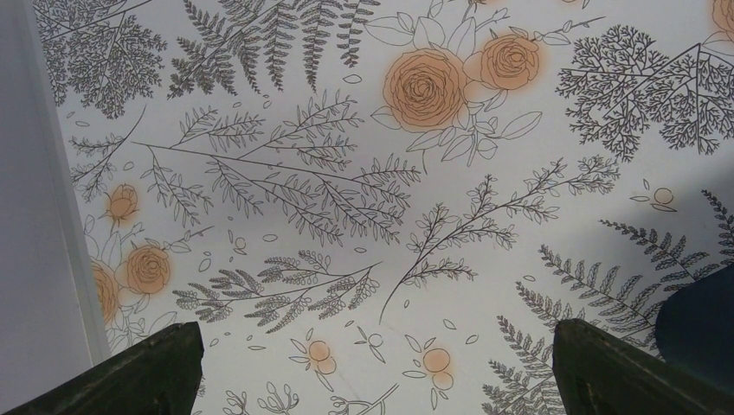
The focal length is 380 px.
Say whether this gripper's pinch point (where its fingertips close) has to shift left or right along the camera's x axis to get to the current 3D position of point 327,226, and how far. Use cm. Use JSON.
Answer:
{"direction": "left", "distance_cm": 2.2}

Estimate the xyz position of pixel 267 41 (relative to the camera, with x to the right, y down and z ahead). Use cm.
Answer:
(-5.3, -8.6, 19.5)

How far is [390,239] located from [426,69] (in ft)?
0.276

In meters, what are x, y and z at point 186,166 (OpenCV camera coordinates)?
(-0.098, -0.021, 0.200)

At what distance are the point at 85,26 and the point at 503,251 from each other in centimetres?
26.0

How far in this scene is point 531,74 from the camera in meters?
0.173

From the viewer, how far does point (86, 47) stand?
8.37 inches

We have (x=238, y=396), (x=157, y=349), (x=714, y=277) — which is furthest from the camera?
(x=238, y=396)

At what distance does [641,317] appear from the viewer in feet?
0.536

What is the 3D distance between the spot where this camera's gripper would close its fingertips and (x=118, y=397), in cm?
5.5

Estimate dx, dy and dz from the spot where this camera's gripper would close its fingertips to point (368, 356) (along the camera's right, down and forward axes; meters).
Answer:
(-0.002, 0.039, 0.087)

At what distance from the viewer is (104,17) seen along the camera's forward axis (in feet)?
0.692

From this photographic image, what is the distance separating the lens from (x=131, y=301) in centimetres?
20.4

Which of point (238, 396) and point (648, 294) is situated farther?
point (238, 396)

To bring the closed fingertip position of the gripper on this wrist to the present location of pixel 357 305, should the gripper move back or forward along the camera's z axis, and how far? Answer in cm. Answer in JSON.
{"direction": "forward", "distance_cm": 8.9}

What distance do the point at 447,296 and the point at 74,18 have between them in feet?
0.850

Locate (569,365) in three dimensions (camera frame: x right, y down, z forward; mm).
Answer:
(46, 37, 86)

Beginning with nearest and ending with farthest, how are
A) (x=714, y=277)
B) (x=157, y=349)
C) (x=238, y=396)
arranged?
(x=157, y=349) < (x=714, y=277) < (x=238, y=396)

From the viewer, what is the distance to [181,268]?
200 millimetres

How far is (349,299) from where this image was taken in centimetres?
18.5

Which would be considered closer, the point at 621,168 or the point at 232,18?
the point at 621,168

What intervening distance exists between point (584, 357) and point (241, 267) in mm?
161

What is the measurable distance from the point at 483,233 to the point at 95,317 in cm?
21.5

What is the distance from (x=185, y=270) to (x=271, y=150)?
79mm

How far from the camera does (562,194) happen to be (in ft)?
0.557

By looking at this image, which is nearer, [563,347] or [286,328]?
[563,347]

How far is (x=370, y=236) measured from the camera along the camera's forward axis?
0.603 ft
